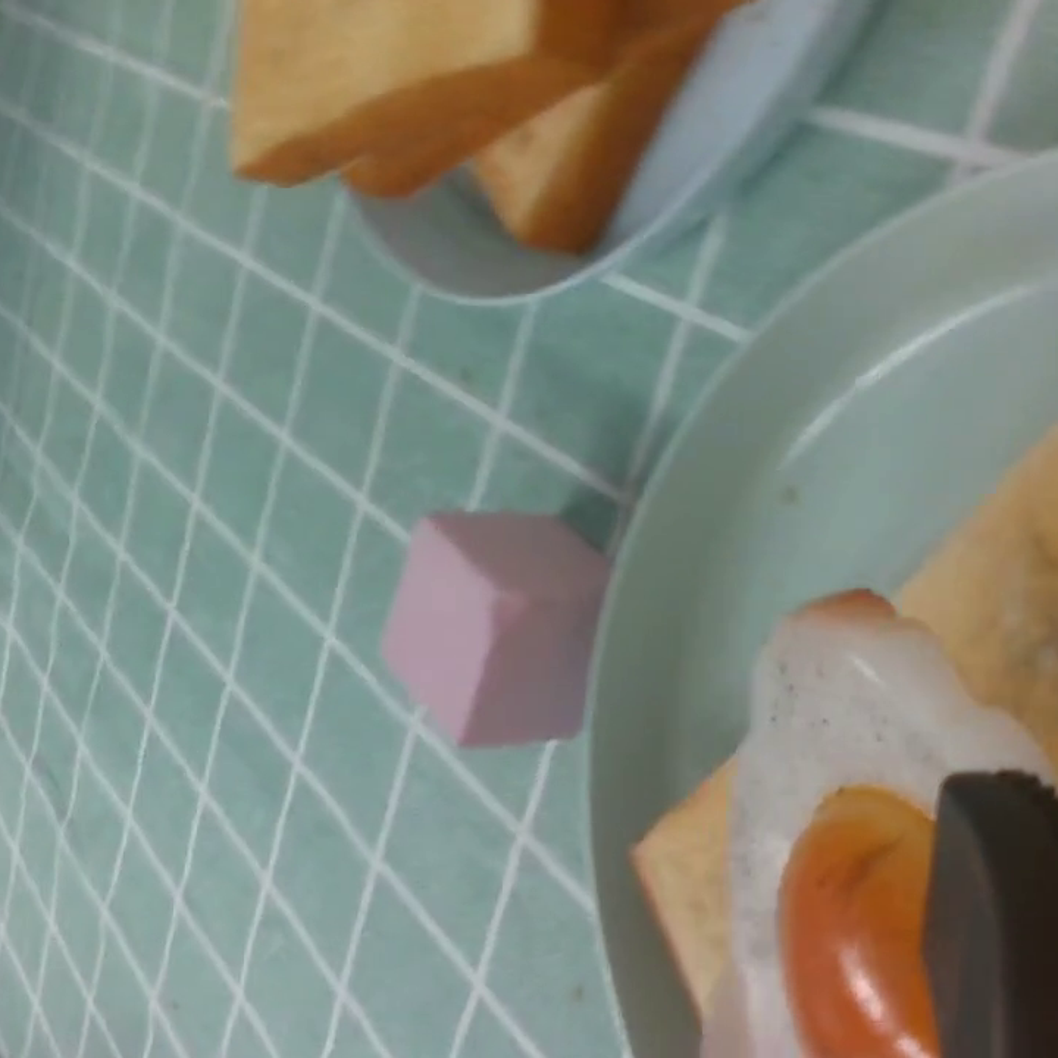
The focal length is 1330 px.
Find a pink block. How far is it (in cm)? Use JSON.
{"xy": [506, 578], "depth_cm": 25.6}
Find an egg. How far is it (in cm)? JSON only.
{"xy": [872, 725], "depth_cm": 13.4}
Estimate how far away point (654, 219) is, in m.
0.253
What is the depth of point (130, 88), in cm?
49.0
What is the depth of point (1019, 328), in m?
0.200
